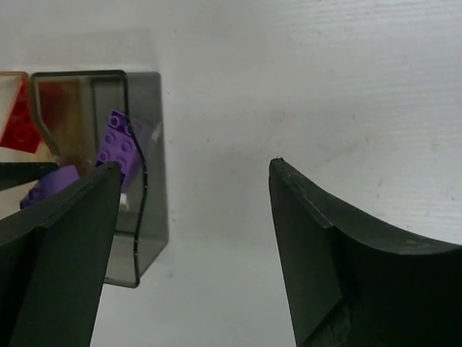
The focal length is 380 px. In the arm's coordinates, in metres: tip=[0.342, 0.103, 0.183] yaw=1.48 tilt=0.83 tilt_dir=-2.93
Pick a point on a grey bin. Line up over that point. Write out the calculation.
Grey bin: at (150, 184)
Going straight down, the gripper lands at: (263, 125)
Error right in the picture ~ -0.098 m
Error up in the picture ~ -0.054 m
Picture right, in the arm's axes = (cos(yaw), sin(yaw)) = (cos(1.48), sin(1.48)) = (0.091, 0.996)
Picture up, in the arm's axes = (-sin(yaw), cos(yaw)) = (-0.996, 0.091)
Move = error right * picture right + error up * picture up = -0.098 * (0.091, 0.996) + (-0.054) * (-0.996, 0.091) = (0.045, -0.103) m
Target = tip + move = (0.342, 0.103) + (0.045, -0.103) = (0.387, 0.000) m
Length of the move = sqrt(0.045**2 + (-0.103)**2) = 0.112 m
Lined up already (within 0.02 m)? 0.112 >= 0.02, so no
